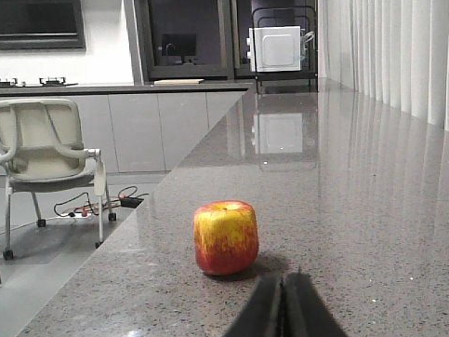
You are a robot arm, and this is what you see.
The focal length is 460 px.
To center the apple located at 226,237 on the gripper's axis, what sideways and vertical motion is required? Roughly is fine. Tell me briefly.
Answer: It's 0.05 metres left and 0.12 metres down.
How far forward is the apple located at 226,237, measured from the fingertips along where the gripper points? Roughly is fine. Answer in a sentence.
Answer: Moving straight along its axis, the tool tip reaches the level of the apple located at 226,237 after 0.29 metres.
